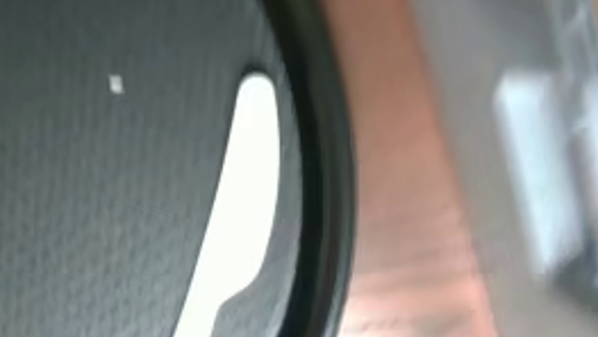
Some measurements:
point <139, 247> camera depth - 26.8 cm
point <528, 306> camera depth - 25.3 cm
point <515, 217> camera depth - 24.2 cm
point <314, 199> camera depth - 26.8 cm
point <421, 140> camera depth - 27.7 cm
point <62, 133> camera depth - 25.8 cm
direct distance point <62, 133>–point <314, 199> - 9.3 cm
